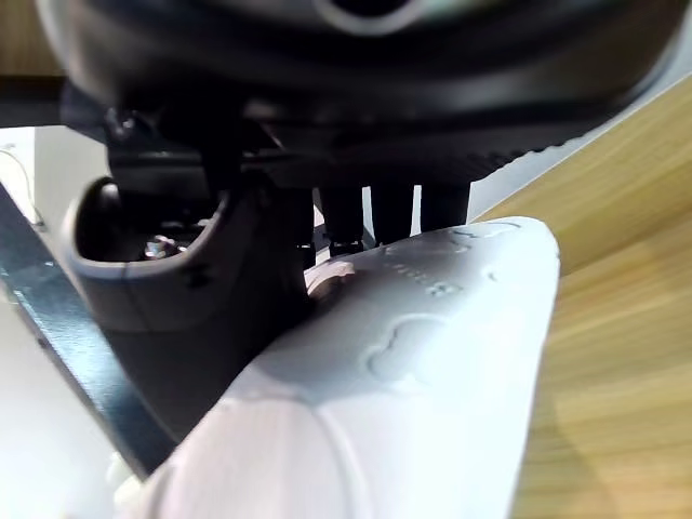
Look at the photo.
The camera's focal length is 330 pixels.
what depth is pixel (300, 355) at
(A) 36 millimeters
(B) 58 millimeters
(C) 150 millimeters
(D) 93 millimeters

B

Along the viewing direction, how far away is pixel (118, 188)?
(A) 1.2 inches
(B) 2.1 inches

B

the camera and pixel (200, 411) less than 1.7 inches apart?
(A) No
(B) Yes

A

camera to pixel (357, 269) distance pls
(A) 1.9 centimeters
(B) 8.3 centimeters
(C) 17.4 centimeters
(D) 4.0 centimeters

B

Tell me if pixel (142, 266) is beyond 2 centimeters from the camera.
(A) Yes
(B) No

A

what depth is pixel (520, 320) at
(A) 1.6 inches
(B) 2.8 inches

B

